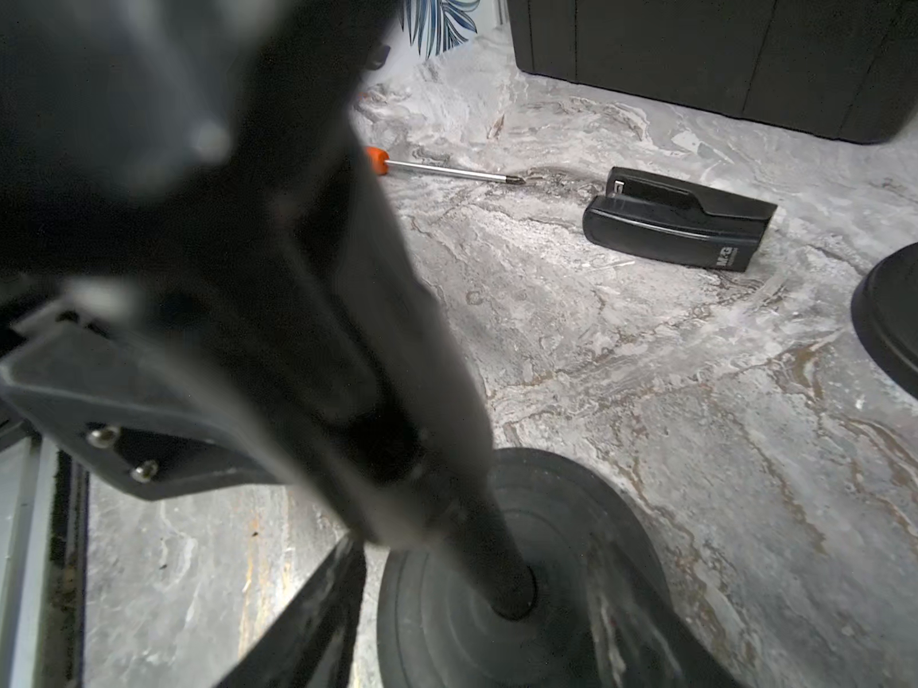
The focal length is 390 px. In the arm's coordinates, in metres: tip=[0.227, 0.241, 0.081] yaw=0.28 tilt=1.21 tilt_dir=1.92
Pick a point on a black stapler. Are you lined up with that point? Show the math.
Black stapler: at (661, 218)
Spot straight below the gripper: (509, 611)
Offset right in the picture ≈ 0.104 m
Offset up in the picture ≈ 0.185 m
Picture right, in the arm's axes = (cos(yaw), sin(yaw)) = (cos(0.28), sin(0.28)) = (0.961, 0.276)
Picture up, in the arm's axes = (-sin(yaw), cos(yaw)) = (-0.276, 0.961)
Move = offset right * picture right + offset up * picture up = 0.104 * (0.961, 0.276) + 0.185 * (-0.276, 0.961) = (0.049, 0.206) m
Target = tip + move = (0.227, 0.241) + (0.049, 0.206) = (0.276, 0.447) m
Length of the move = sqrt(0.049^2 + 0.206^2) = 0.212 m
Lined up (within 0.02 m)? 0.212 >= 0.02, so no
